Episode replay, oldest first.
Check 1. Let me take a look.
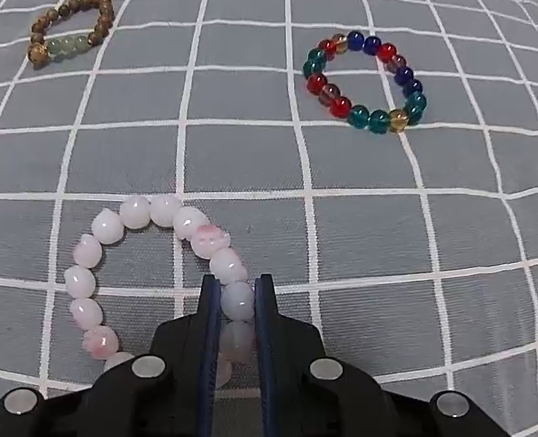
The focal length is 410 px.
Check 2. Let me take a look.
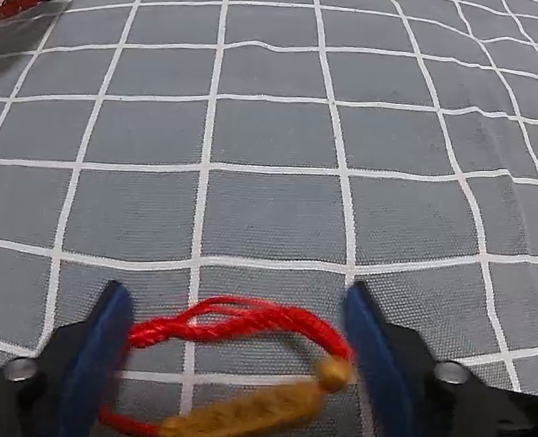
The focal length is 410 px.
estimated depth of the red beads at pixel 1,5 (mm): 200
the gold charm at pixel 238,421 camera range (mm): 92
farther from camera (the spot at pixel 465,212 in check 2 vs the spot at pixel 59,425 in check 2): spot at pixel 465,212 in check 2
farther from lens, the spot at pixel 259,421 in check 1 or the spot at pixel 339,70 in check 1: spot at pixel 339,70 in check 1
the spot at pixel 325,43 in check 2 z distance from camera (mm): 186
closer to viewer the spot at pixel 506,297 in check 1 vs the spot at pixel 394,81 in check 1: spot at pixel 506,297 in check 1
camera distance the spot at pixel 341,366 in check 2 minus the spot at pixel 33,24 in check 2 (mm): -93
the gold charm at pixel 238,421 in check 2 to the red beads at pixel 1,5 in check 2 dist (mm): 274
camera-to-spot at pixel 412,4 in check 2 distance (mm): 215
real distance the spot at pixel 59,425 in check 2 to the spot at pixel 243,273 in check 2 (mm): 72
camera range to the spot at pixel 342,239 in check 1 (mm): 155
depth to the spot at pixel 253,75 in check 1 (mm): 190
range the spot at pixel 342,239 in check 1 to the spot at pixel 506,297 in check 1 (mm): 77
